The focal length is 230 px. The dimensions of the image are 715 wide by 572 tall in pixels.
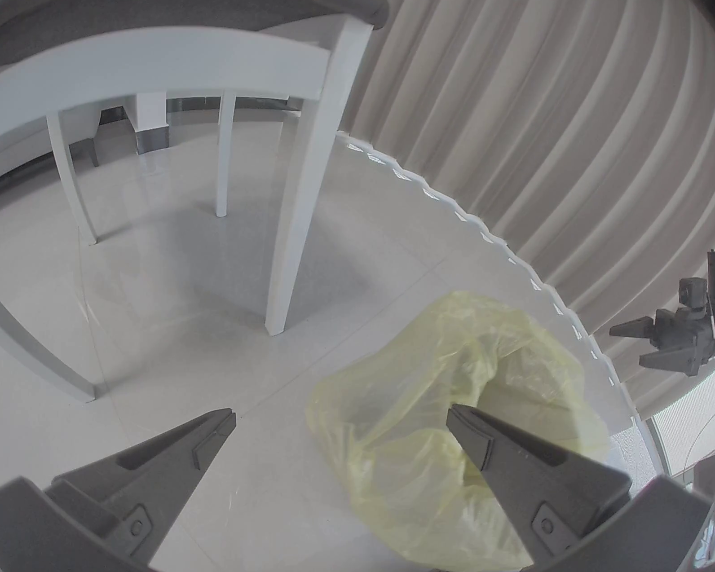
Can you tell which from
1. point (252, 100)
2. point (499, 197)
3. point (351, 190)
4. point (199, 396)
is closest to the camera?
point (199, 396)

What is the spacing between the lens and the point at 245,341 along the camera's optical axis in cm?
36.5

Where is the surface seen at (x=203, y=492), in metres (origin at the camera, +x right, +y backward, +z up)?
(-0.196, -0.195, -0.272)

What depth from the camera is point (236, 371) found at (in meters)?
0.33

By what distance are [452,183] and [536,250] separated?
0.59 metres

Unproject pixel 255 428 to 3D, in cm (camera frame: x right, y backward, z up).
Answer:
(-14.5, -28.3, -20.8)

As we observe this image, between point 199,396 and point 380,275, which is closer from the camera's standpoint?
point 199,396

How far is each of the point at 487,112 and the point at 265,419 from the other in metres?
1.50

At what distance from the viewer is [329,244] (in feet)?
2.05

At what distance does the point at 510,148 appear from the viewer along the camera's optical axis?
0.96 metres

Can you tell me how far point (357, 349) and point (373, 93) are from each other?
1566mm

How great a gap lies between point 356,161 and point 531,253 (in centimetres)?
107.2

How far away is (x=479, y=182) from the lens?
44.79 inches

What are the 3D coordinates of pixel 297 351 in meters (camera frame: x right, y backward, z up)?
(-0.106, -0.392, -0.116)

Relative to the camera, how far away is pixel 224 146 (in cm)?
41.4

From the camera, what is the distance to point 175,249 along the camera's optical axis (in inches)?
16.70

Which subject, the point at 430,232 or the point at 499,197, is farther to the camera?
the point at 499,197

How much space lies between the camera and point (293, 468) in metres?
0.27

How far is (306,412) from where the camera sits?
32.8 centimetres

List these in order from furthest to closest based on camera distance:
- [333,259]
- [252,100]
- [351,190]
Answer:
[252,100], [351,190], [333,259]

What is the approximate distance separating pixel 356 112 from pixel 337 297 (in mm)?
1472

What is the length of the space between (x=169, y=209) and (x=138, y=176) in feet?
0.90

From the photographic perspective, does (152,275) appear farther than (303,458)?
Yes
